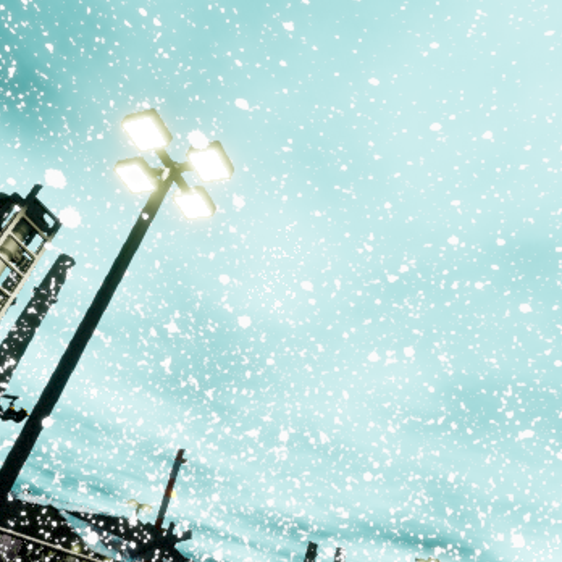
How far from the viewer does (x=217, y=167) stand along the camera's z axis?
9.59m

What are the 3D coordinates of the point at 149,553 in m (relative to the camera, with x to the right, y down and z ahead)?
(-4.11, 8.38, 15.35)

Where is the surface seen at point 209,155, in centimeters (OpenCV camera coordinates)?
(-134, -225, 942)

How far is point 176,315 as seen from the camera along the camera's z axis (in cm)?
1424

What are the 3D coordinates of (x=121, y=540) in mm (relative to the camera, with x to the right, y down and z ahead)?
(-17137, 27580, 53002)

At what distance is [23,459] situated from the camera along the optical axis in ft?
21.9

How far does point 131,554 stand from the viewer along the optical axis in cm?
5031

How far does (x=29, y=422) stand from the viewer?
6.91 m

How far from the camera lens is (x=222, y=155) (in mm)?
9427

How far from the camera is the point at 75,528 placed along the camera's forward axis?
44.5 metres

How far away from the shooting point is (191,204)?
10575 millimetres

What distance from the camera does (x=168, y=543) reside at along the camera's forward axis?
1518 centimetres
